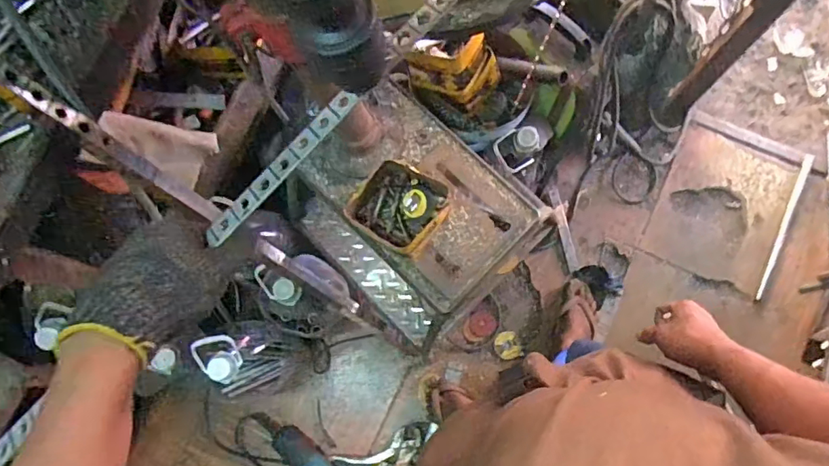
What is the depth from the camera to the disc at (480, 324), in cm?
133.5
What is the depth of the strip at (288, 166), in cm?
40.7
